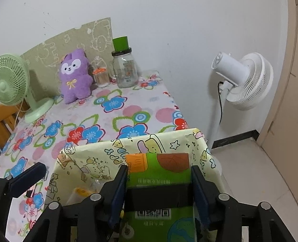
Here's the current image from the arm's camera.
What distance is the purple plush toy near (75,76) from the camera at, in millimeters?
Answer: 485 mm
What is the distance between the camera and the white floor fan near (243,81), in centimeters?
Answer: 50.8 cm
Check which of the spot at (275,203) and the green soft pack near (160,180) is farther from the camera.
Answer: the spot at (275,203)
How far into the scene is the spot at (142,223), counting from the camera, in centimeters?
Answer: 8.0 cm
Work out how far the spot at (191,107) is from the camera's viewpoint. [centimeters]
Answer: 80.7 cm
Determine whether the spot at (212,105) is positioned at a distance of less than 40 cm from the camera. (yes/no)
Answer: no
